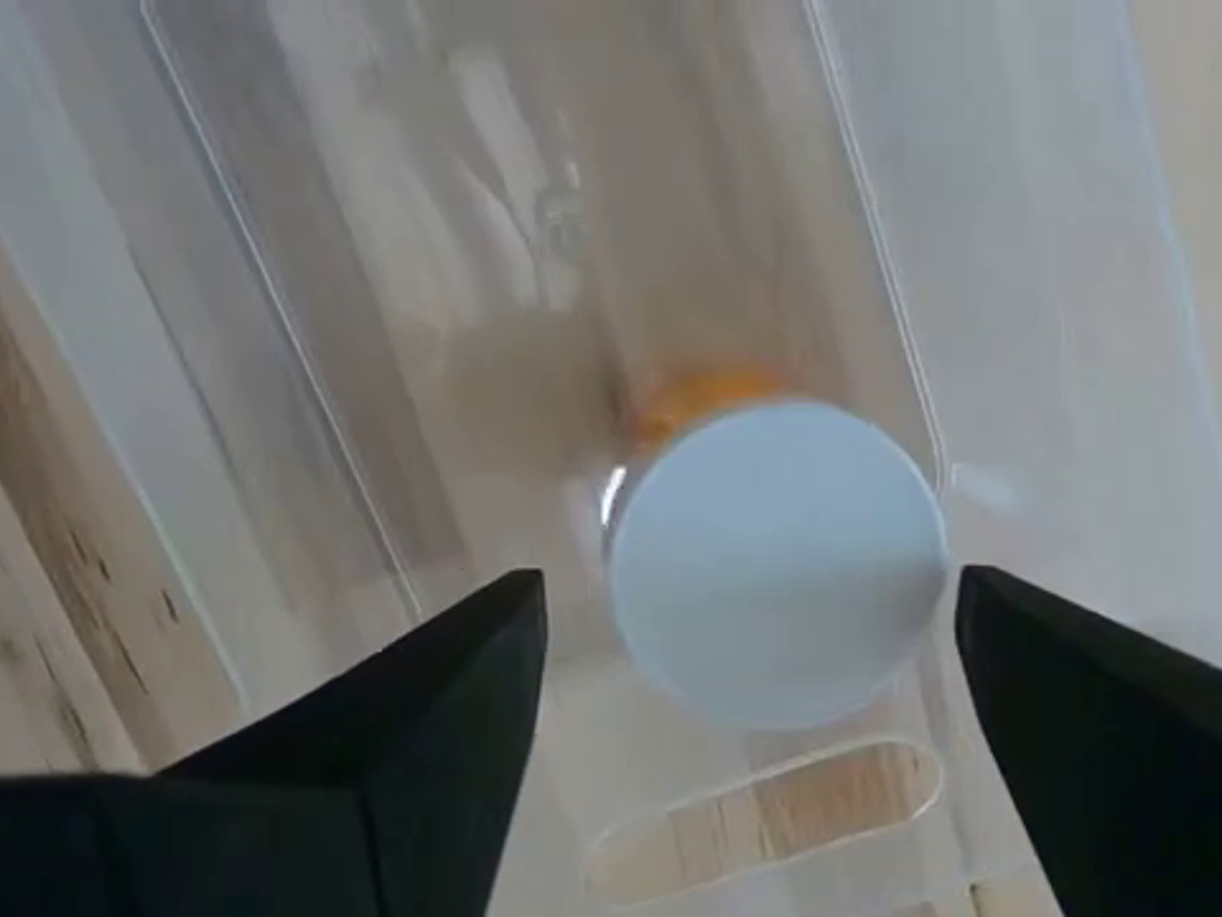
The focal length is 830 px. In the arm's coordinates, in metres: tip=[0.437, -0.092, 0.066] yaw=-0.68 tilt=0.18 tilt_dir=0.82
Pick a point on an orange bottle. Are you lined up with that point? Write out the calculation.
Orange bottle: at (775, 561)
Spot straight below the gripper: (764, 597)
Offset right in the image ≈ -0.001 m
Offset up in the image ≈ 0.009 m
Image right, in the arm's axes = (cos(yaw), sin(yaw)) = (cos(-0.68), sin(-0.68)) = (0.778, -0.629)
Image up, in the arm's axes = (-sin(yaw), cos(yaw)) = (0.629, 0.778)
Move = offset right × image right + offset up × image up = -0.001 × (0.778, -0.629) + 0.009 × (0.629, 0.778) = (0.005, 0.008) m
Target = tip + move = (0.437, -0.092) + (0.005, 0.008) = (0.442, -0.084) m
Length of the move = √(0.005² + 0.008²) = 0.009 m
Lined up (within 0.02 m)? 0.009 < 0.02, so yes
